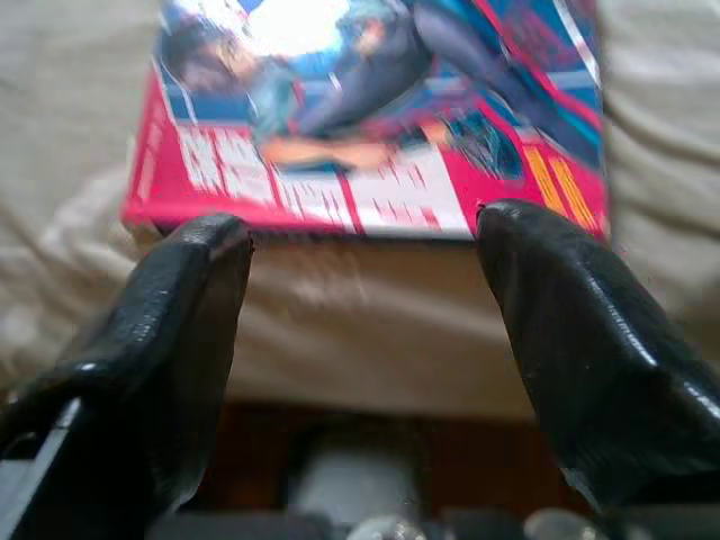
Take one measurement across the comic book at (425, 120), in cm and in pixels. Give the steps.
Real size ≈ 20.6 cm
Edge pixels: (142, 120), (600, 120)
Size in pixels = 600 - 142 = 458 px
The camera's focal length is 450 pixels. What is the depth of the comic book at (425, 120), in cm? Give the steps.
Distance = focal length * real size / size in pixels = 450 * 20.6 / 458 = 20.2 cm
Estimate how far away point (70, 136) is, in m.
0.23
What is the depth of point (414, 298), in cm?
18.0
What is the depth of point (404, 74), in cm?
20.0
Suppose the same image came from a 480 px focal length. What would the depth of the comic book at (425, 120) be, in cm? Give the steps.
Distance = focal length * real size / size in pixels = 480 * 20.6 / 458 = 21.6 cm
